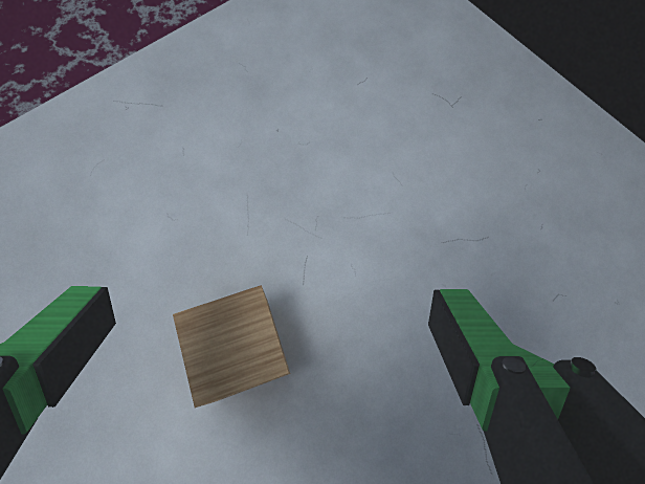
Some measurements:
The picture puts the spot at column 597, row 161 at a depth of 27 cm.
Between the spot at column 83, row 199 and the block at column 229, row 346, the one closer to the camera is the block at column 229, row 346.
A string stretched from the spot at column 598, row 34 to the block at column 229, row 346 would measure 51 cm.
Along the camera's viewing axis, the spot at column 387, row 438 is 21 cm out.
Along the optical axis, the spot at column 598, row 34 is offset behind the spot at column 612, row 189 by 17 cm.
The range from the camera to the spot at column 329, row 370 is 22 cm.
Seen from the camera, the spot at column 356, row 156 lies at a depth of 26 cm.
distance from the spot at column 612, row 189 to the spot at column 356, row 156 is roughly 17 cm
